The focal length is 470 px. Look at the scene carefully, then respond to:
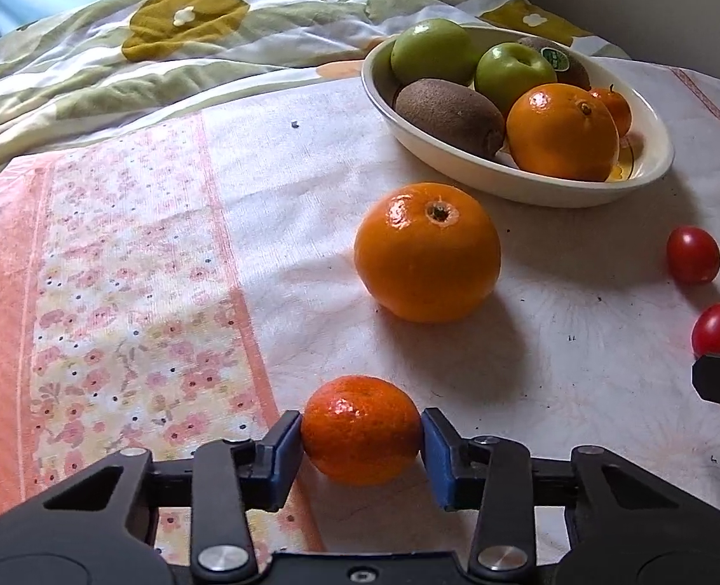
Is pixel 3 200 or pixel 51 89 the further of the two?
pixel 51 89

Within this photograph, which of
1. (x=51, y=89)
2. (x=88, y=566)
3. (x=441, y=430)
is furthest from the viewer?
(x=51, y=89)

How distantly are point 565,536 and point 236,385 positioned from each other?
0.14 meters

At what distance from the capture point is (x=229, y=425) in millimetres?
168

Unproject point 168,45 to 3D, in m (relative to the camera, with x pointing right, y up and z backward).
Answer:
(-0.346, 0.451, -0.726)

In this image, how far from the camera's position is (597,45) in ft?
2.31

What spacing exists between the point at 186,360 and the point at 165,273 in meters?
0.05

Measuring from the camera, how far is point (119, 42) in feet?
2.48

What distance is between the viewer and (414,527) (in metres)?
0.15

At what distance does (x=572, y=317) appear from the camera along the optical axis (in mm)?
198

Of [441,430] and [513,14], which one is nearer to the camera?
[441,430]

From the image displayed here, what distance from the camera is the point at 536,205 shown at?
24.2cm

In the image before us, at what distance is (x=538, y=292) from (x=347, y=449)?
125 mm

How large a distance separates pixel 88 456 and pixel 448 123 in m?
0.22

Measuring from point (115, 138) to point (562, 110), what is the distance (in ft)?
0.91

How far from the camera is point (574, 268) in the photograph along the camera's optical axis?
0.22 metres

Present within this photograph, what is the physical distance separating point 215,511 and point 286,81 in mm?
657

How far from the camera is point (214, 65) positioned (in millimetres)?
682

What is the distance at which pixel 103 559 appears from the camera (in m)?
0.05

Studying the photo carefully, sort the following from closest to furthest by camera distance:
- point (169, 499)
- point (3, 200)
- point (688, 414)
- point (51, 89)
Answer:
point (169, 499) → point (688, 414) → point (3, 200) → point (51, 89)

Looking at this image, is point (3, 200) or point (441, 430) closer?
point (441, 430)

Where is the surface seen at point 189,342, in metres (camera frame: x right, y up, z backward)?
(-0.071, -0.020, -0.189)

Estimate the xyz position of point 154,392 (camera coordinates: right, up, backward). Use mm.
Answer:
(-83, -40, -175)
